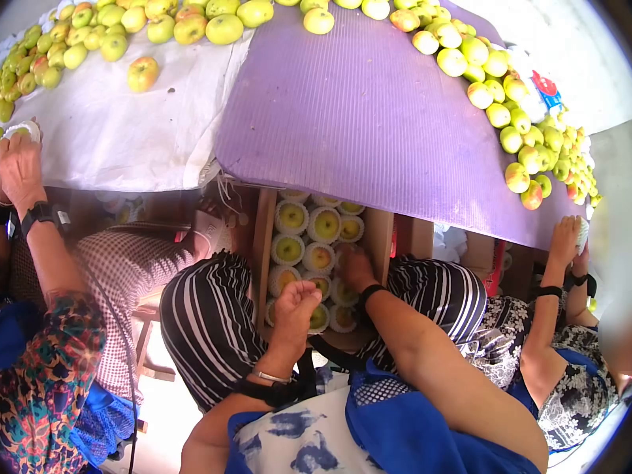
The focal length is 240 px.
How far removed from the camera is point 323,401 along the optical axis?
0.254m

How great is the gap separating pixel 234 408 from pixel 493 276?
810 millimetres

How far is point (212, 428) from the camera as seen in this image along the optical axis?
227mm

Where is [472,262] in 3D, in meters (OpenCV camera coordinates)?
(0.518, 0.085, 0.678)

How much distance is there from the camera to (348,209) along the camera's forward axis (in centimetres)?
65.0

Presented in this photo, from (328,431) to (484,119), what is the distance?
64.5 centimetres

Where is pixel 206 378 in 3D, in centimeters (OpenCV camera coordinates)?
(-14.4, 19.3, 26.2)

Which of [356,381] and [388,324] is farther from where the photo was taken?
[388,324]

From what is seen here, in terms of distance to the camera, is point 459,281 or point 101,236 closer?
point 101,236

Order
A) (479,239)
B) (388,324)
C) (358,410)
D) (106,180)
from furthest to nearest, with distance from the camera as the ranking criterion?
1. (479,239)
2. (388,324)
3. (106,180)
4. (358,410)

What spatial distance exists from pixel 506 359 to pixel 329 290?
506mm

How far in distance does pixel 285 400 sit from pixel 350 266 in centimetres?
33.2

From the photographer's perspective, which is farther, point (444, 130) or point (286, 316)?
point (444, 130)

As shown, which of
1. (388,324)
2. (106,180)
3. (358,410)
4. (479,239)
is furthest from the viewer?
(479,239)

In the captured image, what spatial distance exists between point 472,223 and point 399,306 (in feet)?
0.661

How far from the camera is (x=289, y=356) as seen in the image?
0.295 meters

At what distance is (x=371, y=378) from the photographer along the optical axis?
28.0 centimetres

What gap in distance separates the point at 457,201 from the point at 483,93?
28.0 centimetres

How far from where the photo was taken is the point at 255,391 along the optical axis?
26.9 cm

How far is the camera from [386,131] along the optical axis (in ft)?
1.153

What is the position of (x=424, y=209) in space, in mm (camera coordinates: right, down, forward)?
(172, -42, 354)

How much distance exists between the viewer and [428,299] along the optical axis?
39.5 cm

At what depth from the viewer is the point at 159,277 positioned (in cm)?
36.4
